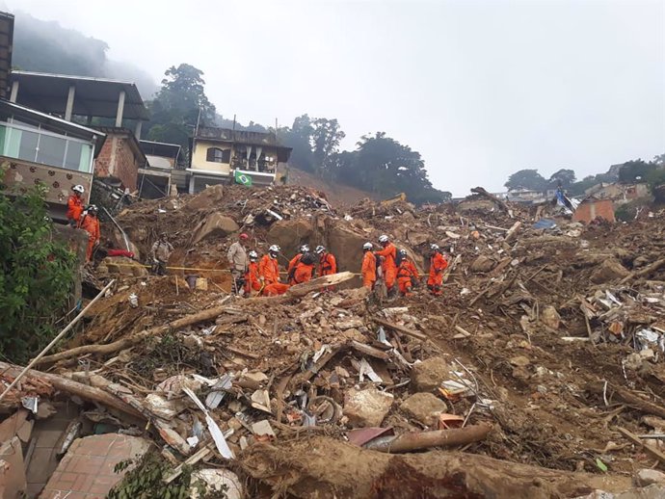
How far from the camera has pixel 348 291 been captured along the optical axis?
7980 millimetres

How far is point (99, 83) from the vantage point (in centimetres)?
2498

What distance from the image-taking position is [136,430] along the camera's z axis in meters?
4.46

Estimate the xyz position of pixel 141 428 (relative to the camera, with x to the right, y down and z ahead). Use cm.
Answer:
(-190, 177, 449)

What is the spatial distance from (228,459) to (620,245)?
14827 mm

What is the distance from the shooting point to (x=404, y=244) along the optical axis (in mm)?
16469

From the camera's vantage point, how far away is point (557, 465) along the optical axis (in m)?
4.52

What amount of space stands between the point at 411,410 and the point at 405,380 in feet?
2.40

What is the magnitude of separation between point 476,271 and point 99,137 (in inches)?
536

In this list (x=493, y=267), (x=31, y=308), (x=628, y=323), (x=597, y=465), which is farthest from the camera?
(x=493, y=267)

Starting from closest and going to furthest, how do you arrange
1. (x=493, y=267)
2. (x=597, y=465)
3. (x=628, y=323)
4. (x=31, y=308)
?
(x=597, y=465), (x=31, y=308), (x=628, y=323), (x=493, y=267)

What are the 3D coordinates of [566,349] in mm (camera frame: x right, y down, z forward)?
(3955, 1688, 7664)

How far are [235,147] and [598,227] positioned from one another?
2298cm

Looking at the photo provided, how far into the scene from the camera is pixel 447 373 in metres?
5.68

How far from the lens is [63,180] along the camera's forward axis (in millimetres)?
14258

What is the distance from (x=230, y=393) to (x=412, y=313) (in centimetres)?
428

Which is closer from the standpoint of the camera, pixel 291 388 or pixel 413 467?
pixel 413 467

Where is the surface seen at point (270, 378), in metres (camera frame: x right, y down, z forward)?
(-0.73, 1.51, 5.30)

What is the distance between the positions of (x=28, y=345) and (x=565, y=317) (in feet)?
31.2

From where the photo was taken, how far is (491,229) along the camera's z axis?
810 inches

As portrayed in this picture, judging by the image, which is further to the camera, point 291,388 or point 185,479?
point 291,388

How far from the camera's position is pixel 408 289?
34.3ft
